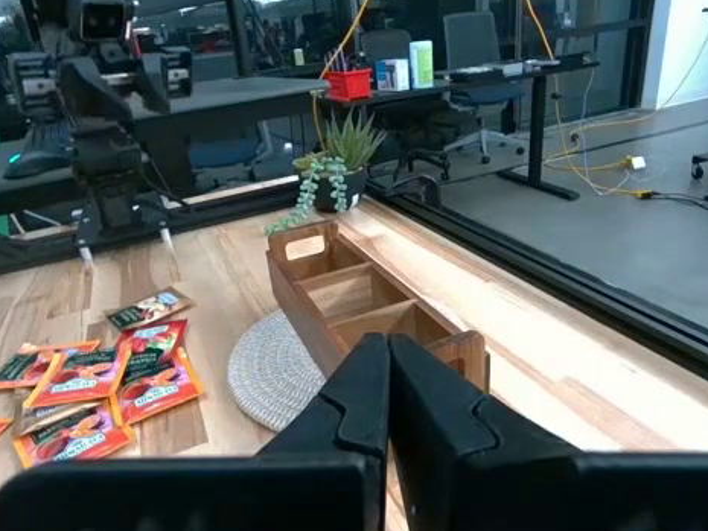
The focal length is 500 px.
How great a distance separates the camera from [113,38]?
0.506 m

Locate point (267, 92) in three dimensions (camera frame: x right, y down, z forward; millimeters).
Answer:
(-191, -382, 1080)

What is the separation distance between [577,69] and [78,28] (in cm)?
292.9

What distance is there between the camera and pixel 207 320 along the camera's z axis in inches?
18.88

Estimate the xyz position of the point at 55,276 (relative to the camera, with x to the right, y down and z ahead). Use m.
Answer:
(-0.383, 0.014, 0.621)

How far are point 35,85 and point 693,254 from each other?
2636 mm

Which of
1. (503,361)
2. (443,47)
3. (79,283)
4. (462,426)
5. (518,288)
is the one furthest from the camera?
(443,47)

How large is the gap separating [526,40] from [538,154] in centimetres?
180.9

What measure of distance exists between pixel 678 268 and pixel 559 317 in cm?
218.6

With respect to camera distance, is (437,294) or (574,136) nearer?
(437,294)

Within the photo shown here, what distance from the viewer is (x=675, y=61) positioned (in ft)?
15.800

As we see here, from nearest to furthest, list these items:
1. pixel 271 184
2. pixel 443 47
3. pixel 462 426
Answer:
pixel 462 426 → pixel 271 184 → pixel 443 47

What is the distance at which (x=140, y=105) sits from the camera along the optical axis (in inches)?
21.71

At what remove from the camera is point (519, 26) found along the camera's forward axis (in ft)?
14.521

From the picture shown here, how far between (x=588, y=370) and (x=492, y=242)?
0.713ft

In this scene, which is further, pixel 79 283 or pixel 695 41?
pixel 695 41

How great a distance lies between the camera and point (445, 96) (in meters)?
2.850

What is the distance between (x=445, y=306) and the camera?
45.8cm

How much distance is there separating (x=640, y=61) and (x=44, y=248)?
580.2 centimetres

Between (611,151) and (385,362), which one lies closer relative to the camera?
(385,362)

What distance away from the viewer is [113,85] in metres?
0.510

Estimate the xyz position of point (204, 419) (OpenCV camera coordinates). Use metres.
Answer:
(-0.107, 0.110, 0.349)

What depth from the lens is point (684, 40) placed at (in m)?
4.754
